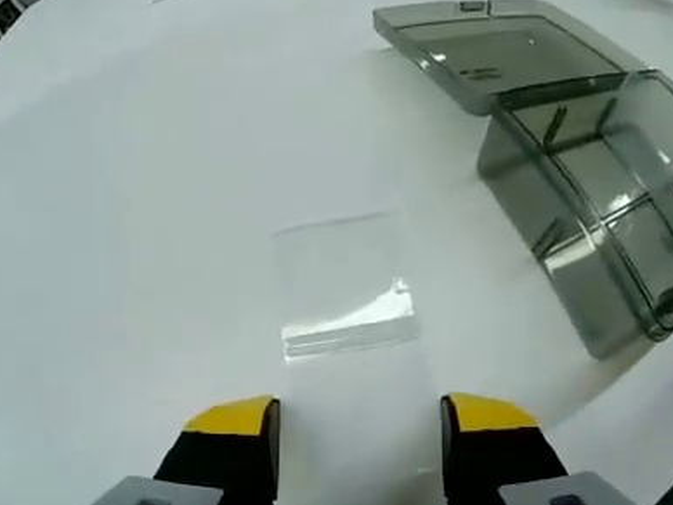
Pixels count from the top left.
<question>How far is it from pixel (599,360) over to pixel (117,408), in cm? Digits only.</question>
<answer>20.7</answer>
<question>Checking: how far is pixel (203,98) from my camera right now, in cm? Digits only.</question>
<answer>21.2</answer>
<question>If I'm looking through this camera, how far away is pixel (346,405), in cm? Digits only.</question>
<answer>12.6</answer>
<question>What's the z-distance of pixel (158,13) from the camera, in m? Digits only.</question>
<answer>0.302</answer>
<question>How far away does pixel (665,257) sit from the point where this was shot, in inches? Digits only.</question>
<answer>5.4</answer>
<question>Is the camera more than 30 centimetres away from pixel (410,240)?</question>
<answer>No</answer>
